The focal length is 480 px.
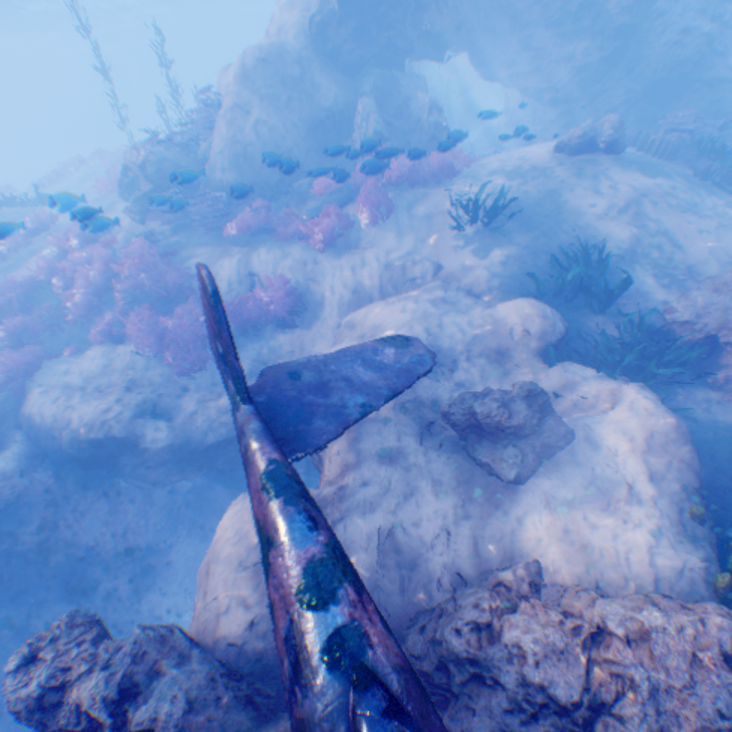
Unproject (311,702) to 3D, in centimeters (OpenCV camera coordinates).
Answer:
(-38, 235, 331)

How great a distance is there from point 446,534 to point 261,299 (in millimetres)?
9176

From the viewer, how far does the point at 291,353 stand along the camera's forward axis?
41.5 feet

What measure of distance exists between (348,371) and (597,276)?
630 centimetres

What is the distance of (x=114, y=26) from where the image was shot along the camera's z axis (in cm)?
6034

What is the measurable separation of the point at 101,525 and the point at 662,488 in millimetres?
12404

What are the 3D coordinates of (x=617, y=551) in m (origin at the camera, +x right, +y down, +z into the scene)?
(2.67, 1.96, 4.95)

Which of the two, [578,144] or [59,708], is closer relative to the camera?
[59,708]

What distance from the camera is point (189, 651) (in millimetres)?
4657

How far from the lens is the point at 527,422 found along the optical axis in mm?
6198

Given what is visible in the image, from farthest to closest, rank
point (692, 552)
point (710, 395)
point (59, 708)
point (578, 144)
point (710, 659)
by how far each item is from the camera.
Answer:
1. point (578, 144)
2. point (710, 395)
3. point (692, 552)
4. point (59, 708)
5. point (710, 659)

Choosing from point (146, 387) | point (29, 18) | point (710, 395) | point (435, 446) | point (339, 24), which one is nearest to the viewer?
point (435, 446)

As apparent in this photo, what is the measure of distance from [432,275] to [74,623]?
31.6 feet

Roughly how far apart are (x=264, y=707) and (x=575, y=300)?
912 centimetres

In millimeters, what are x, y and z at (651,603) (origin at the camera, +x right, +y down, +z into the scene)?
(2381, 1975, 3864)

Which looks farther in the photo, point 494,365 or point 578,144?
point 578,144

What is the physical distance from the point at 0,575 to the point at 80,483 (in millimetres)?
2534

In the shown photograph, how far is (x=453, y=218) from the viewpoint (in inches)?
483

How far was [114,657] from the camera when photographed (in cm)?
448

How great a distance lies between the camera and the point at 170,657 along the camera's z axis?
4.53 m

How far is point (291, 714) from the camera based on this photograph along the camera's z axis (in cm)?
360

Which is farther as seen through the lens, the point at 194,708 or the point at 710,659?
the point at 194,708

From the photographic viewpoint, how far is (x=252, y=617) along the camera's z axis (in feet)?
16.9
